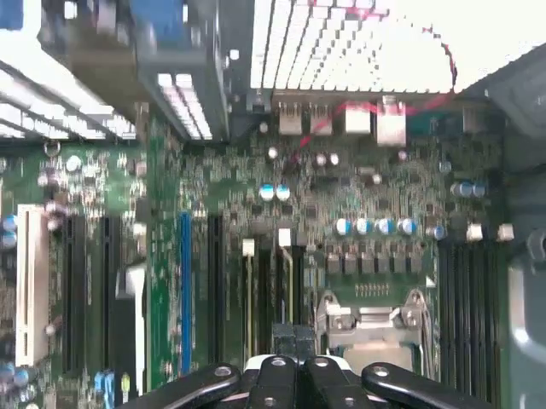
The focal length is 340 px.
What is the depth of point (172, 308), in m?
0.166
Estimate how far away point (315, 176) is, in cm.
20.9
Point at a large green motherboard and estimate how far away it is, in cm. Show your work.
Position in the image: (350, 215)
Opposite edges: (48, 262), (499, 258)
Apparent span = √((499 − 48)² + (262 − 258)²) = 451 px
True span ≈ 27.8 cm
Distance from the camera = focal length × true span / apparent span = 340 × 27.8 / 451 = 21.0 cm
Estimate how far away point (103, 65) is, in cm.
9.8
